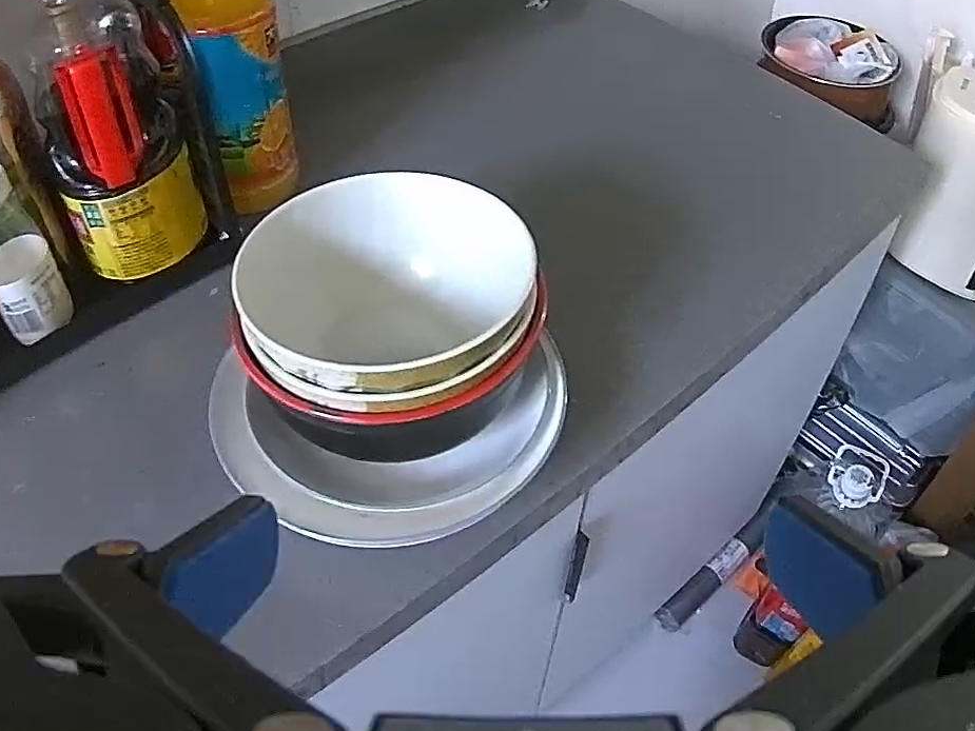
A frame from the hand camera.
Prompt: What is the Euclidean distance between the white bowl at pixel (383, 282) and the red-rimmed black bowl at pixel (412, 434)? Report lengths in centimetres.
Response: About 11.4 centimetres

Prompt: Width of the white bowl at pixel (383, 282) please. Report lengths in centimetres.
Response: About 15.5 centimetres

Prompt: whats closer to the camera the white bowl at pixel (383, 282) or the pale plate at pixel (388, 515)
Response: The pale plate

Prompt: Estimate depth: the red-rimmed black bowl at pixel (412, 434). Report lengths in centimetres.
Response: About 37.8 centimetres

